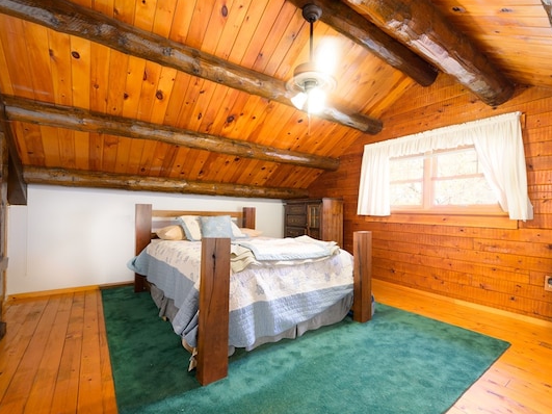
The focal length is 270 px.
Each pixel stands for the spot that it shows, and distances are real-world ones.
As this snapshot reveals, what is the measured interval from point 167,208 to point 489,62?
3977mm

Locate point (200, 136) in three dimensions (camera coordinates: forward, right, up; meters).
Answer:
(3.24, -0.87, 0.81)

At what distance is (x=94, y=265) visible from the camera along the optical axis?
349 cm

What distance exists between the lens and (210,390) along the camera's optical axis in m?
1.54

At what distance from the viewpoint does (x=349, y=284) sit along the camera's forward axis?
2.48 metres

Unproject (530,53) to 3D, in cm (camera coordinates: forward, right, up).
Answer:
(197, 192, 115)

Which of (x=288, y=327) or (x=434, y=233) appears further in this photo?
(x=434, y=233)

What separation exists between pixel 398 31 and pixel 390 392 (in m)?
2.24

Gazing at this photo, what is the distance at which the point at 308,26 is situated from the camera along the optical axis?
2427 mm

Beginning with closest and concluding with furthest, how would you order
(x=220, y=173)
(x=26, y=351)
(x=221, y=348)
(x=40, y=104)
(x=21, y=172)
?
1. (x=221, y=348)
2. (x=26, y=351)
3. (x=40, y=104)
4. (x=21, y=172)
5. (x=220, y=173)

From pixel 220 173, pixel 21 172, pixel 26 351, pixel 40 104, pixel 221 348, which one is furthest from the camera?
pixel 220 173

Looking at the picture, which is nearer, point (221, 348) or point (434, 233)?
point (221, 348)

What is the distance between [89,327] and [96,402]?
1123 mm

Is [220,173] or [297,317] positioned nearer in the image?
[297,317]

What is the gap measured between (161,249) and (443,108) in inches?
141

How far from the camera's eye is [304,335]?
7.24 ft

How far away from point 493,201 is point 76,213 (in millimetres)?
4739

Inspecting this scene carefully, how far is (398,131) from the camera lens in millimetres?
3669

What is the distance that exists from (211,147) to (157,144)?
23.5 inches

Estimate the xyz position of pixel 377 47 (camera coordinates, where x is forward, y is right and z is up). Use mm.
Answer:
(2514, 953, 1477)

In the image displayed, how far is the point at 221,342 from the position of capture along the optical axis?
1645 mm

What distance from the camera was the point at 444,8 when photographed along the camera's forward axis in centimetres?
187

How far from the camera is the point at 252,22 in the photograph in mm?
2325
